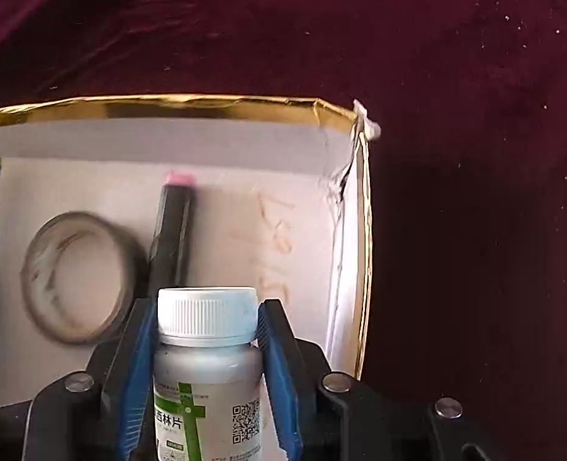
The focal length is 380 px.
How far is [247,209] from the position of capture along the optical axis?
0.154 metres

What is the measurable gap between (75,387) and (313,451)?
5.3cm

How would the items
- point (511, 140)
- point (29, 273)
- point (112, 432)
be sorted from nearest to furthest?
point (112, 432) < point (29, 273) < point (511, 140)

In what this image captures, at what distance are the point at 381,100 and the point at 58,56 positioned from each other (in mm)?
179

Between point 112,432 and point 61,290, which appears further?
point 61,290

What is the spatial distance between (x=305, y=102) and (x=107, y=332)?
0.113m

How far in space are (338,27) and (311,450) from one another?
0.589ft

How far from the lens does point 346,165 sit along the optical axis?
0.473ft

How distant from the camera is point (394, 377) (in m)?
0.144

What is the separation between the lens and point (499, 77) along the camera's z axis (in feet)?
0.539

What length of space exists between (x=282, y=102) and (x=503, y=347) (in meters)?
0.139

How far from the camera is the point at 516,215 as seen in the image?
153 mm

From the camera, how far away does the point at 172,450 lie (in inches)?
3.67

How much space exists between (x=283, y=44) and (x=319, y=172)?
0.232 feet

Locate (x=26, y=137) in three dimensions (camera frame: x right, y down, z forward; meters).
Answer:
(-0.119, -0.044, 0.145)

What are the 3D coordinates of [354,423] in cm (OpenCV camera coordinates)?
(1.6, 3.8, 6.9)

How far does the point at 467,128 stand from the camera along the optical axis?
0.160 meters

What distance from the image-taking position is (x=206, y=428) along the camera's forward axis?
0.304 feet

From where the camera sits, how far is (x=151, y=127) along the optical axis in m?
0.137

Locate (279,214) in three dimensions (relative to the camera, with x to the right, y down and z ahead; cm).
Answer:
(-0.1, -0.7, 15.3)

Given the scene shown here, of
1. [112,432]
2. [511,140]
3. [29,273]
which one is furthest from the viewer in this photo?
[511,140]

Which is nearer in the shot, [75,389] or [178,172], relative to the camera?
[75,389]

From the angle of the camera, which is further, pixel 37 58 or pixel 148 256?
pixel 37 58
